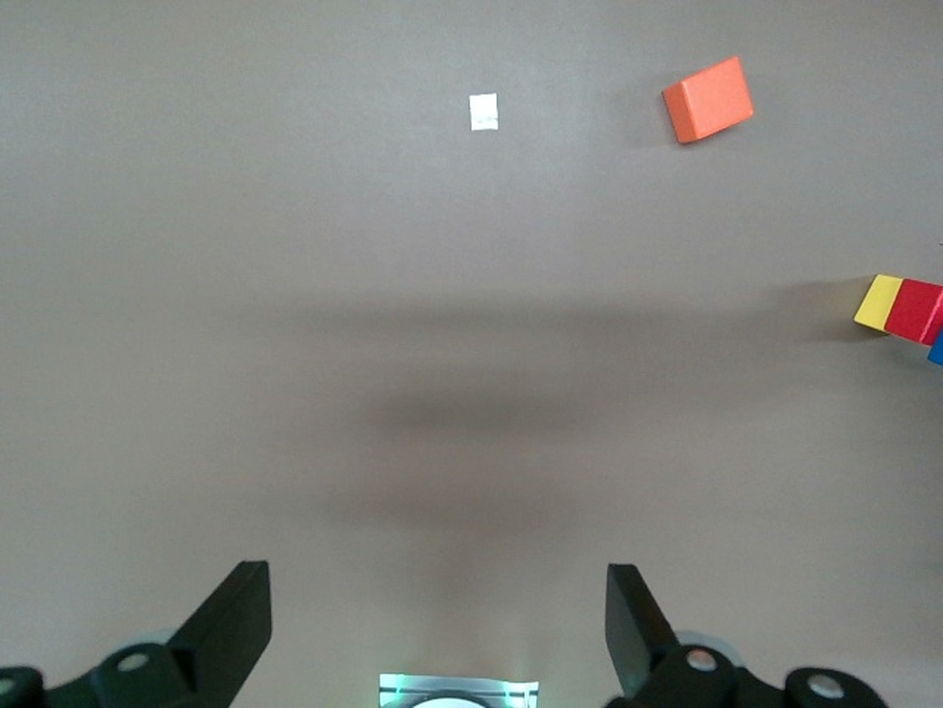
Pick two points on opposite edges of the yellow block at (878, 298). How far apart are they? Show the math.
True span ≈ 5.0 cm
Edges: (868, 327), (887, 276)
Span in the image = √((887 − 868)² + (327 − 276)²) = 54 px
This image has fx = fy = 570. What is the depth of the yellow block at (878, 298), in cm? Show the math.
Depth = focal length × true span / span in the image = 570 × 5.0 / 54 = 52.8 cm
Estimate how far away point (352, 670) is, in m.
0.698
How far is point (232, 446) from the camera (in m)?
0.608
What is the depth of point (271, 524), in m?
0.637
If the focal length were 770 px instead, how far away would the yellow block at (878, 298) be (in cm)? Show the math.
Depth = focal length × true span / span in the image = 770 × 5.0 / 54 = 71.3 cm
